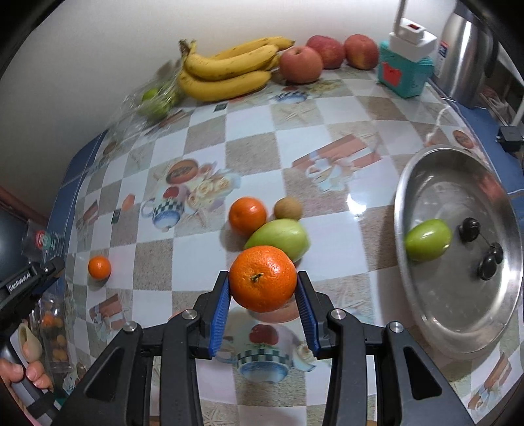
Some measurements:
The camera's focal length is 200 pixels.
* **depth order the brown fruit near column 288, row 207 vs the large orange near column 262, row 274 - farther:** The brown fruit.
* **width across the large orange near column 262, row 274:** 3.8 cm.
